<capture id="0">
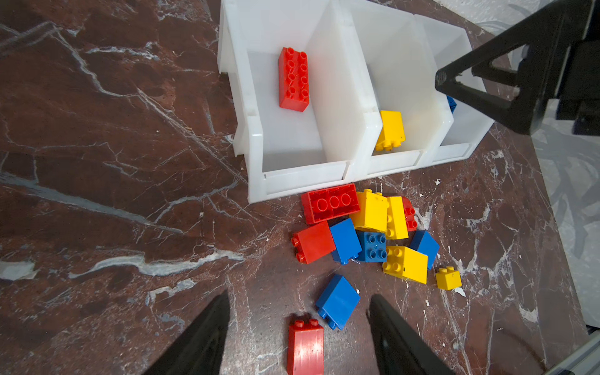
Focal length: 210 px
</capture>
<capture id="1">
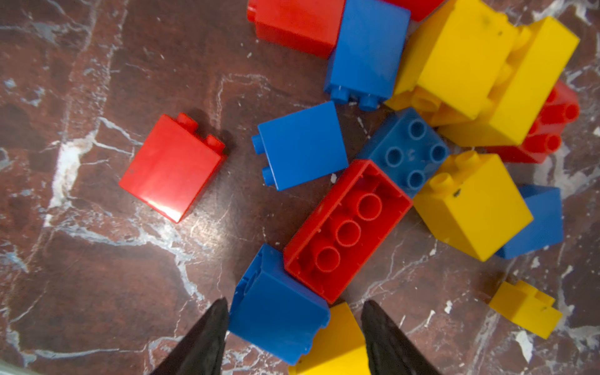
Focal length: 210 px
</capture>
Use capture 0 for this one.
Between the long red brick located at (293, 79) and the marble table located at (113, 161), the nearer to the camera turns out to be the marble table.
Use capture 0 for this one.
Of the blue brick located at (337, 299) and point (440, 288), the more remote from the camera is point (440, 288).
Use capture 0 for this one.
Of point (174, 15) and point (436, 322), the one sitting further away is point (436, 322).
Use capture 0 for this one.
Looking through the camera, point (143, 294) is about 17.2cm away.
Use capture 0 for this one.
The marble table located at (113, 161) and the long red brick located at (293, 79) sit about 19.0cm from each other.
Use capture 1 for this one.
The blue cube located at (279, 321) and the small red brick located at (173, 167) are 8.2cm apart.
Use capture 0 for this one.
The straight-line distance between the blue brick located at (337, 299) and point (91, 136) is 26.7cm.
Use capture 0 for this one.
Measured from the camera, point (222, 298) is 9.0cm away.
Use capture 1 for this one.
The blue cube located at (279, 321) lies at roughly 9.4cm from the camera.
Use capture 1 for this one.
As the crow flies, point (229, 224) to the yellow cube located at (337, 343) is 8.4cm.
